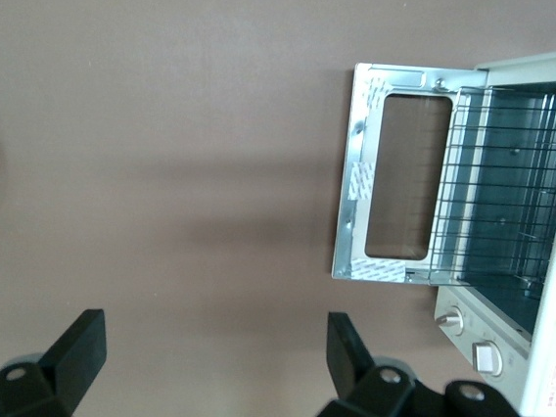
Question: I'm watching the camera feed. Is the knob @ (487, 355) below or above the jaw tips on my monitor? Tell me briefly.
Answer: The knob @ (487, 355) appears below the jaw tips in the photo.

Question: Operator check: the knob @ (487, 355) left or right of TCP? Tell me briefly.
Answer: Right!

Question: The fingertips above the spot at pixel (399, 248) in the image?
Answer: No.

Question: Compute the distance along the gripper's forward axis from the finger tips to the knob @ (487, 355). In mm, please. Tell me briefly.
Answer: Roughly 238 millimetres.

